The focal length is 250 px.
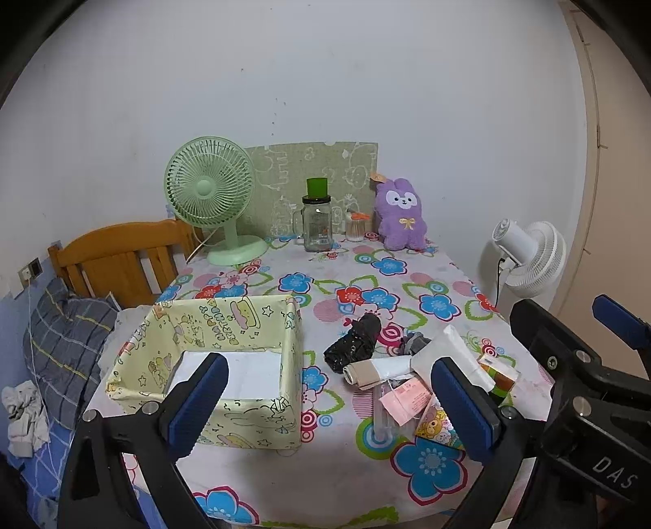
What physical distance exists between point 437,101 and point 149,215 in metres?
1.01

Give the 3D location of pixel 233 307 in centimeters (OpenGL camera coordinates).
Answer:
(-11.8, -2.9, -29.8)

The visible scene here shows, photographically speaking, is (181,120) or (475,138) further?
(475,138)

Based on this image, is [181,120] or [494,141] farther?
[494,141]

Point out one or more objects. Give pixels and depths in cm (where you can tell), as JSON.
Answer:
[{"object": "green lid", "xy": [317, 188], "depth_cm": 58.1}, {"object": "flowered tablecloth", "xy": [345, 480], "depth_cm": 19.0}, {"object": "small ribbed cup", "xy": [354, 227], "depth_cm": 68.7}, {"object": "white tissue pack", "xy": [451, 355]}, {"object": "purple plush rabbit", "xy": [400, 215], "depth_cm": 63.0}, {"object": "yellow printed fabric box", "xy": [255, 422], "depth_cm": 18.1}]

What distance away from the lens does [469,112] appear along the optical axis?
22.54 inches

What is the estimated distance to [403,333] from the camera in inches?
14.74

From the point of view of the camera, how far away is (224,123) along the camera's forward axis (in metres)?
0.57

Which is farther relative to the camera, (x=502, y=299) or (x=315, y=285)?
(x=502, y=299)

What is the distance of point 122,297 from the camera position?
0.79 m

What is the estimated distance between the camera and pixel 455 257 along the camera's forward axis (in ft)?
2.76

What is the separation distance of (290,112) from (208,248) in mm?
478

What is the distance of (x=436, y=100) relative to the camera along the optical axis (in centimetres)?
56.1

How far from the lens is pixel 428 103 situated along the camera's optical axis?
56.9 centimetres

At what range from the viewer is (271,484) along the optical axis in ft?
0.61

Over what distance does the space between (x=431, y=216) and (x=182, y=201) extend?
2.400 feet

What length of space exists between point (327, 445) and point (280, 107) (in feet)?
2.51

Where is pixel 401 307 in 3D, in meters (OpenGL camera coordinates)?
(0.131, -0.041, -0.432)
